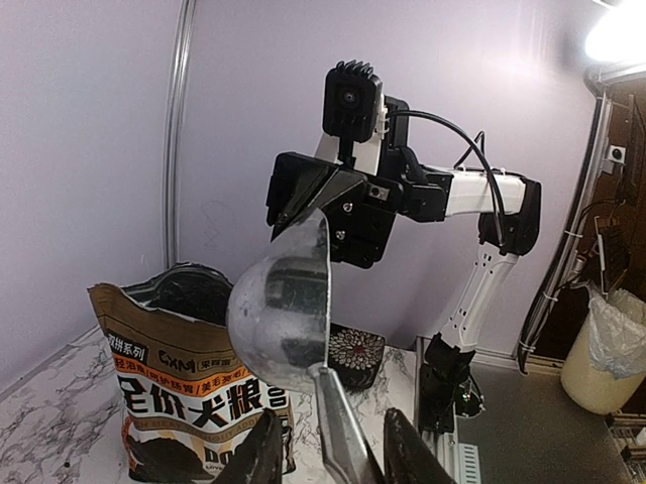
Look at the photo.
Operator: Range to the spot at (511, 210) in mm?
Robot: about 446 millimetres
Operator: I want to know how far the spot at (614, 296) is from the camera. (in mm)
Robot: about 617 millimetres
Operator: Is the spot at (340, 155) or is the spot at (167, 132) the farther one from the camera?
Robot: the spot at (167, 132)
Operator: I'm trying to figure out how much farther back the spot at (618, 340) is than the spot at (340, 83). Any idea in mm?
Robot: about 286 millimetres
